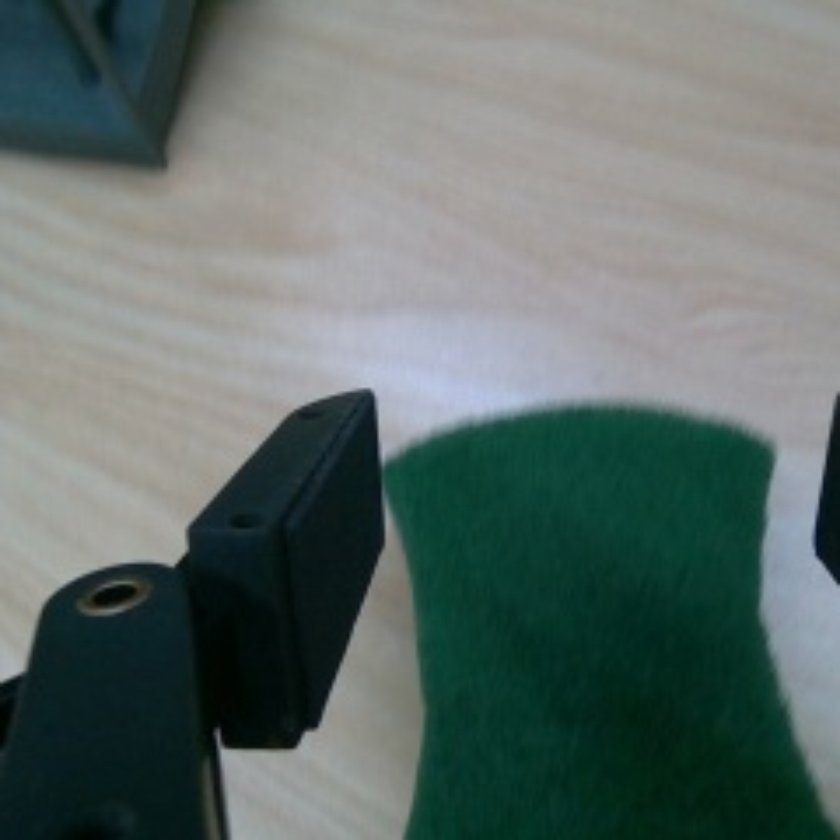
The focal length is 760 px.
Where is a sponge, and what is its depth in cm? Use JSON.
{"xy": [582, 512], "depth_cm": 13.9}
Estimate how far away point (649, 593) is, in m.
0.132
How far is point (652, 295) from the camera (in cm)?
19.6
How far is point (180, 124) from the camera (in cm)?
22.9
